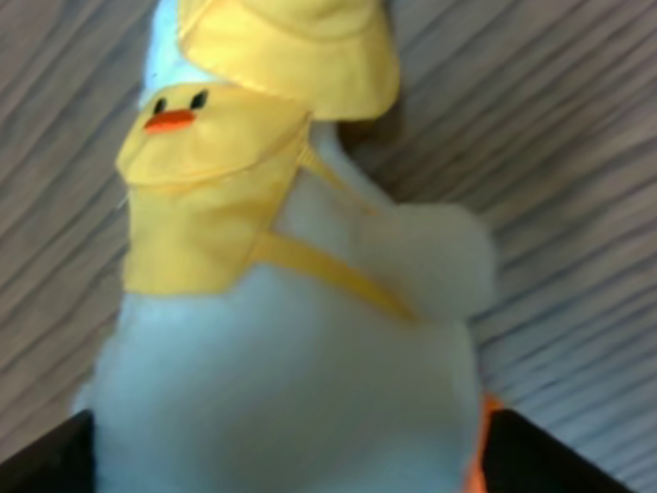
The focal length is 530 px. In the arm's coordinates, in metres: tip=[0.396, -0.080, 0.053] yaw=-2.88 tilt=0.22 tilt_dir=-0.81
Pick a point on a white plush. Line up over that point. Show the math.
White plush: at (282, 404)
Where the gripper would land: (289, 440)
Error right in the image: about -0.001 m
Error up in the image: about 0.009 m
Image right, in the arm's axes = (cos(yaw), sin(yaw)) = (cos(-2.88), sin(-2.88)) = (-0.966, -0.259)
Image up, in the arm's axes = (-sin(yaw), cos(yaw)) = (0.259, -0.966)
Move = error right * image right + error up * image up = -0.001 * (-0.966, -0.259) + 0.009 * (0.259, -0.966) = (0.003, -0.008) m
Goal = tip + move = (0.396, -0.080) + (0.003, -0.008) = (0.399, -0.088) m
Distance to move = sqrt(0.003^2 + (-0.008)^2) = 0.009 m
Lined up to begin with (within 0.02 m)? 0.009 < 0.02, so yes
